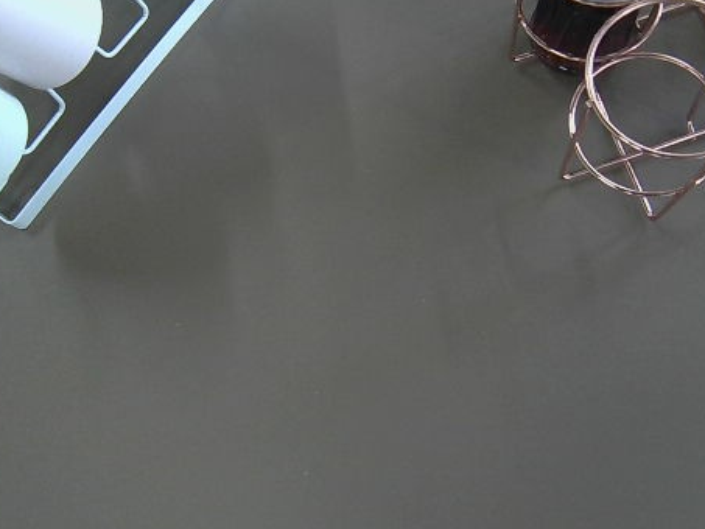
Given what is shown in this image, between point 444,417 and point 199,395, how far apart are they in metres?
0.154

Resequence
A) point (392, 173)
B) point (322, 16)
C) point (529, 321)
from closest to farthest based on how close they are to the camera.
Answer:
point (529, 321), point (392, 173), point (322, 16)

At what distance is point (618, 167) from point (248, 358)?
26.6 cm

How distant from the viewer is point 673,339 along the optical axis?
0.426 m

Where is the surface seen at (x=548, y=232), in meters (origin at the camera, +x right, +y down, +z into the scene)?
(0.124, -0.020, 0.453)

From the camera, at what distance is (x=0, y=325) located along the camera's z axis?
0.495 m

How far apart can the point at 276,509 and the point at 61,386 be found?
0.161 metres

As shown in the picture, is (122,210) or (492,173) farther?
(122,210)

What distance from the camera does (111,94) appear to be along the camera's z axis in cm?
51.6

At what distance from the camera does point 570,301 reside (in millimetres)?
441

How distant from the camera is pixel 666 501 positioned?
40.8 cm

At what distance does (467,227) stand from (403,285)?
0.055 metres

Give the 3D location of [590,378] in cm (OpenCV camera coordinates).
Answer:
(14.3, 6.9, 42.9)

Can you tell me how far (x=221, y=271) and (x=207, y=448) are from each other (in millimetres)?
112

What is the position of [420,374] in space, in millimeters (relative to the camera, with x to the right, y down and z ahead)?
(42, 68, 446)

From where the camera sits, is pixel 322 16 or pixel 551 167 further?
pixel 322 16

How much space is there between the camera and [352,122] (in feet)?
1.606

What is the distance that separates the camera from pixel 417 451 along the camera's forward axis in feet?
1.429

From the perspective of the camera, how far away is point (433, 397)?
441 mm

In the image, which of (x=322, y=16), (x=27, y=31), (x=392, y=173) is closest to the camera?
(x=27, y=31)

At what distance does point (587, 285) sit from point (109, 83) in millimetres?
354

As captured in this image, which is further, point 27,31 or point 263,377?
point 263,377

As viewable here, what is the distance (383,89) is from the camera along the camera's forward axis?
49.1 centimetres
